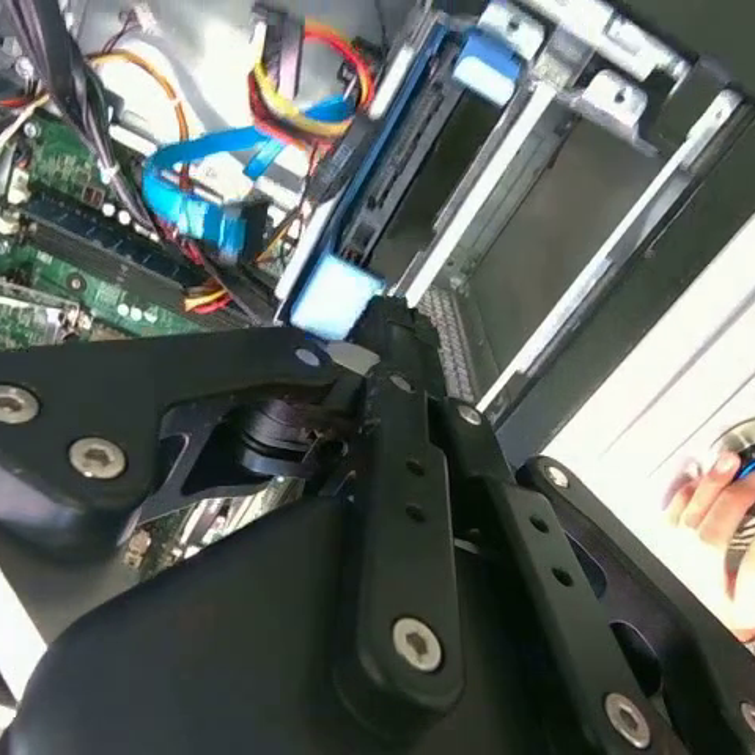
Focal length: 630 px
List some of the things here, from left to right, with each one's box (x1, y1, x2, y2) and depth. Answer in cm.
1. green circuit board: [25, 116, 138, 208], 32.6 cm
2. green circuit board: [140, 506, 193, 580], 43.2 cm
3. blue ribbon cable: [143, 96, 352, 255], 15.7 cm

